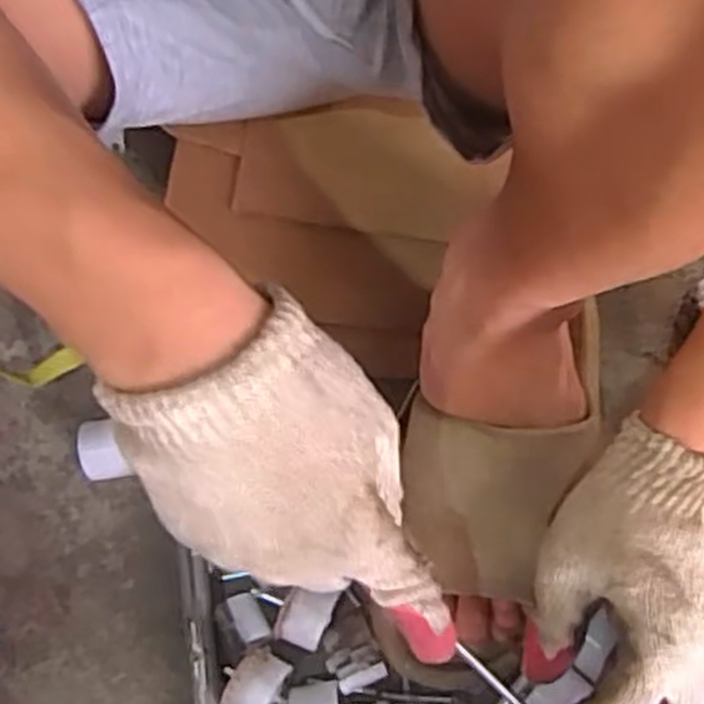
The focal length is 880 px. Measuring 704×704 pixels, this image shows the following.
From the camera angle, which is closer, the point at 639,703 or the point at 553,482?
the point at 639,703

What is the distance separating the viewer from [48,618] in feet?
1.618

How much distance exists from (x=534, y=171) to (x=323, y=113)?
28.0 cm

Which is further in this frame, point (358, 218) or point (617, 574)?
point (358, 218)

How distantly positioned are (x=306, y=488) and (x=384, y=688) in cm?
20.1

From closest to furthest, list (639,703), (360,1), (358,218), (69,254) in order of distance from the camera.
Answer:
(69,254) → (639,703) → (360,1) → (358,218)

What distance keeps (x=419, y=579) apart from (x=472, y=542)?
8.9cm

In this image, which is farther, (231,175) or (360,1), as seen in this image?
(231,175)

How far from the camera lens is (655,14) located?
205mm

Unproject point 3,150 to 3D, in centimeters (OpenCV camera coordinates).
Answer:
(-10.3, -5.9, 29.0)

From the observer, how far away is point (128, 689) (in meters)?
0.471

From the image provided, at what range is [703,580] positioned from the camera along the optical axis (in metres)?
0.335

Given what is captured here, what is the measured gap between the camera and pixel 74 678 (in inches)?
18.78

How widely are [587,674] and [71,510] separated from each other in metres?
0.302

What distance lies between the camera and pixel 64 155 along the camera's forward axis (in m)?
0.296

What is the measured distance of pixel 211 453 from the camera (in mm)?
305

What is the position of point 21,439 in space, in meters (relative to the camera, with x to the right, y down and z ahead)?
(-0.189, 0.054, 0.538)

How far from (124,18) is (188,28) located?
1.20 inches

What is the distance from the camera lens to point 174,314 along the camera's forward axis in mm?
296

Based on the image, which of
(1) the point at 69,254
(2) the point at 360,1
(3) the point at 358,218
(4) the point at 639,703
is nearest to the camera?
(1) the point at 69,254

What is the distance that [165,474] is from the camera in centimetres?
31.7

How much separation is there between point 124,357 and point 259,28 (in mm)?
225

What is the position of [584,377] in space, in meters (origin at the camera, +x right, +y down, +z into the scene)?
(0.130, 0.015, 0.478)
